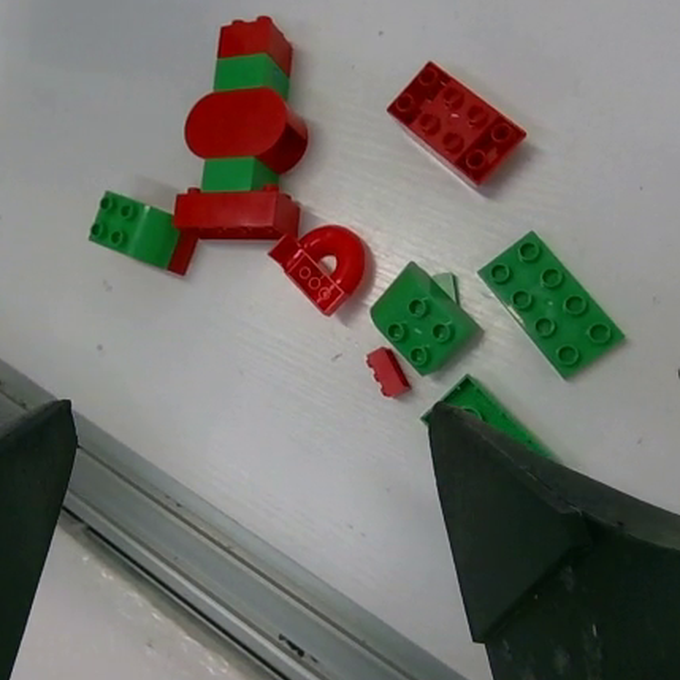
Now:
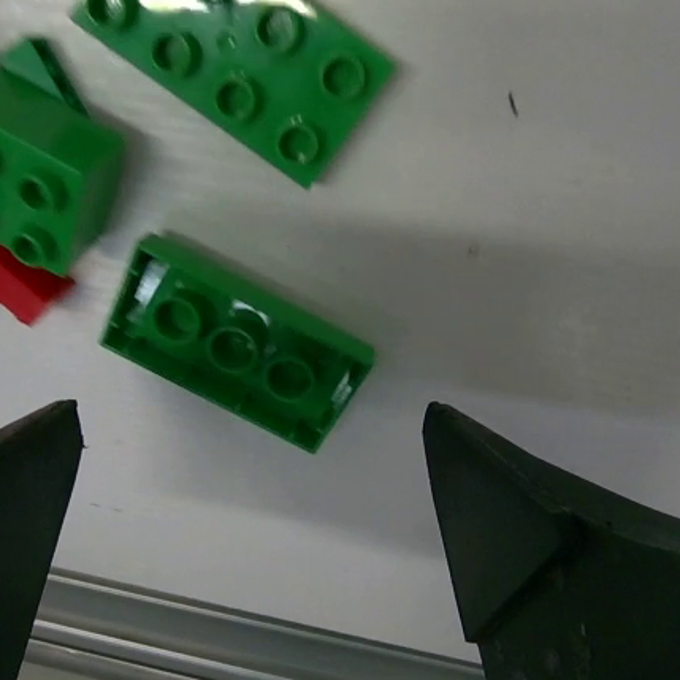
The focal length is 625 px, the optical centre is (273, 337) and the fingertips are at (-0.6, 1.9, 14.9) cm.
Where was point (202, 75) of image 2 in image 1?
[532, 311]
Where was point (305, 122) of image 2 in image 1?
[574, 346]
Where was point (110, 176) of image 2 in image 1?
[464, 341]
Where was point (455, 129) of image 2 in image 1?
[647, 376]
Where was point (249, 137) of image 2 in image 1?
[543, 344]
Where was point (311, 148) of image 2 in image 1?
[573, 359]
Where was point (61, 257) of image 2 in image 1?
[429, 366]
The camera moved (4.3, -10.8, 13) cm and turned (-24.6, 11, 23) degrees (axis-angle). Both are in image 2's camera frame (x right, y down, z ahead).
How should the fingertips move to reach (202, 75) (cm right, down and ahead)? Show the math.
In image 1: (532, 311)
Lens distortion: small
Without the rotation = (532, 311) rotated by (24.6, -11, -23) degrees = (339, -54)
Parallax in x = 339 - 202 = 137 px
Pixels from centre = 339 - 273 = 66 px
Depth = (focal length * move right - pixels from centre * move ahead) / parallax = (625 * 4.3 - 66 * 13) / 137 = (2687.5 - 858) / 137 = 1829.5 / 137 = 13.4 cm
Right of the camera = (x - centre x) * depth / focal length = (202 - 273) * 13.4 / 625 = -1.5 cm
Down from the camera = (y - centre y) * depth / focal length = (75 - 337) * 13.4 / 625 = -5.6 cm
From the fingertips = (right, down, depth) - fingertips = (-1.5, -5.6, 13.4) - (-0.6, 1.9, 14.9) = (-0.9, -7.5, -1.5) cm
Between the fingers? no
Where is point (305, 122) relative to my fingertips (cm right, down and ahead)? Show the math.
In image 1: (574, 346)
Lens distortion: small
Without the rotation = (574, 346) rotated by (24.6, -11, -23) degrees = (390, -29)
Parallax in y = -29 - 122 = -151 px
Pixels from centre = -29 - 337 = -366 px
Depth = (focal length * move down - pixels from centre * move ahead) / parallax = (625 * (-10.8) - (-366) * 13) / (-151) = (-6750 - (-4758)) / (-151) = -1992 / (-151) = 13.2 cm
Right of the camera = (x - centre x) * depth / focal length = (305 - 273) * 13.2 / 625 = 0.7 cm
Down from the camera = (y - centre y) * depth / focal length = (122 - 337) * 13.2 / 625 = -4.5 cm
From the fingertips = (right, down, depth) - fingertips = (0.7, -4.5, 13.2) - (-0.6, 1.9, 14.9) = (1.3, -6.4, -1.7) cm
Between the fingers? no
